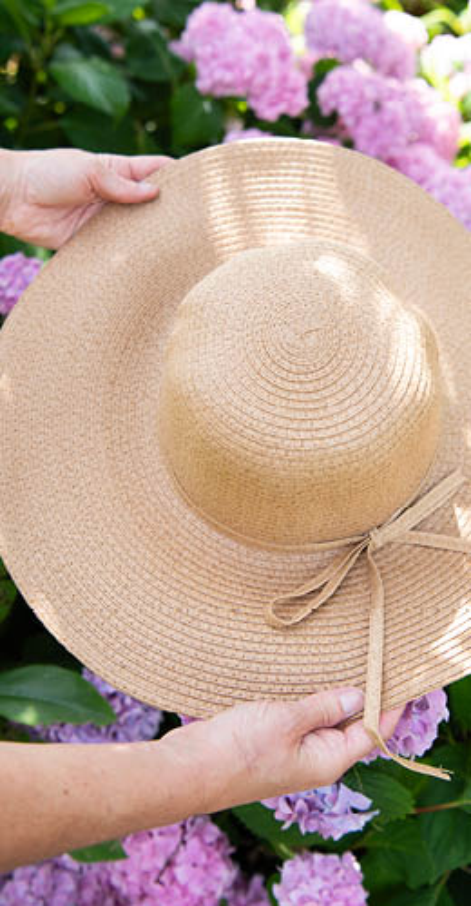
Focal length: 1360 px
If I'm looking through this camera, how far away is the point at (388,600)? (Unit: meters) 0.837 m
please estimate depth for the green leaf at (93,84)
(Unit: meters) 1.253 m
Which is farther from the spot the photo was taken from, the pink hydrangea at (388,113) or the hat crown at (299,397)? the pink hydrangea
